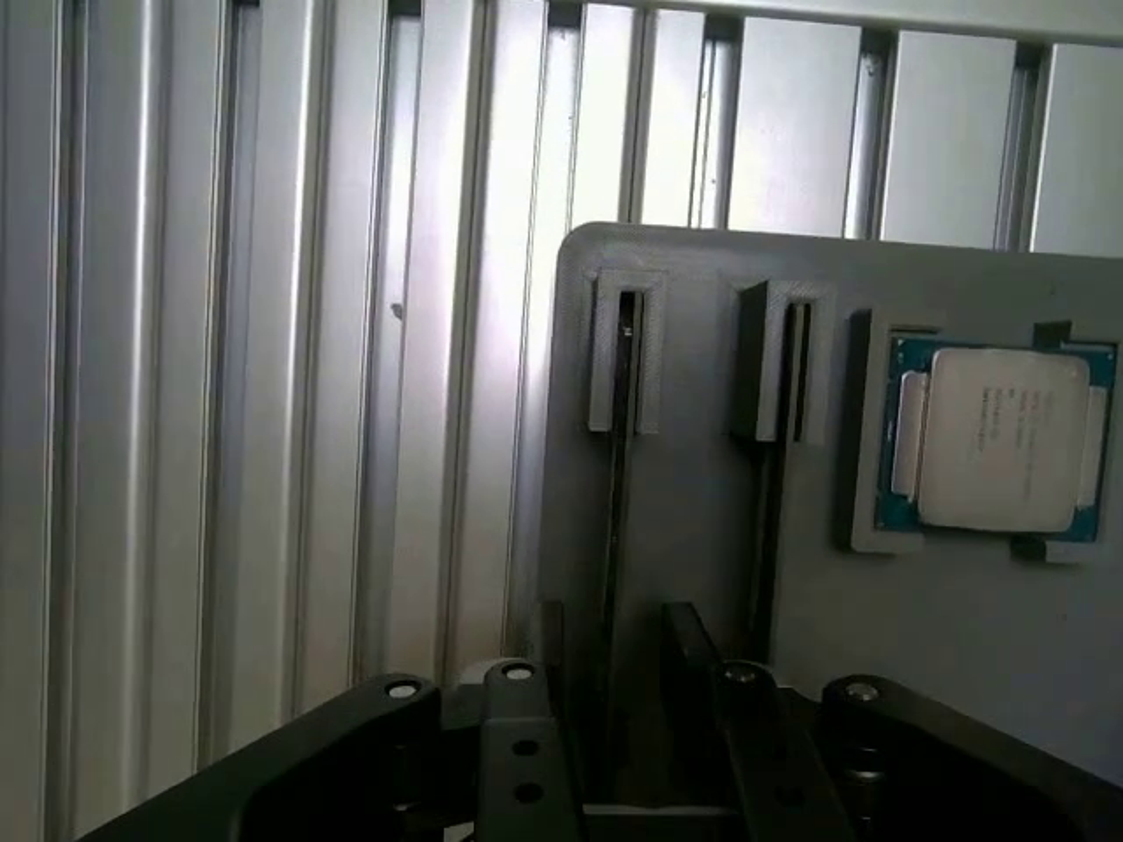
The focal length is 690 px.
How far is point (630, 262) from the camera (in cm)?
16.8
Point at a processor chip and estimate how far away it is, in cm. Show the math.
Location: (992, 448)
Edge pixels: (887, 431), (1102, 444)
Span in the image = √((1102 - 887)² + (444 - 431)²) = 215 px
Actual span ≈ 5.2 cm
Depth = focal length · actual span / span in the image = 690 · 5.2 / 215 = 16.7 cm
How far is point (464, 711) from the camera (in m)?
0.10
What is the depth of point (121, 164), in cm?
17.4
